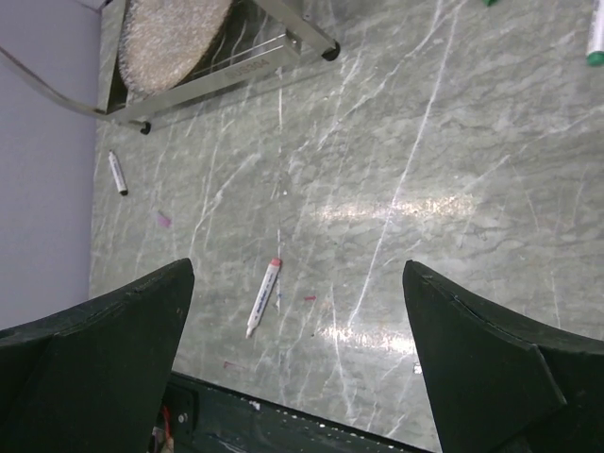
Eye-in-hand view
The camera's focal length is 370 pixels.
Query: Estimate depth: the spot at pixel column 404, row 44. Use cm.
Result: Its depth is about 37.7 cm.
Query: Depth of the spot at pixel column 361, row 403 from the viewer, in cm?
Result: 37.9 cm from the camera.
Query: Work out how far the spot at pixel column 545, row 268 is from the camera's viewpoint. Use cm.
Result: Roughly 29.4 cm.
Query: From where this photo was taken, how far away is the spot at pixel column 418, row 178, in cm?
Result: Somewhere near 35.9 cm.
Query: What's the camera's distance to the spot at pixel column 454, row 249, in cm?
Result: The spot at pixel column 454, row 249 sits about 33.5 cm away.
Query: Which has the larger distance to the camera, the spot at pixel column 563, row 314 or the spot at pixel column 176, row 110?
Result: The spot at pixel column 176, row 110 is the more distant one.
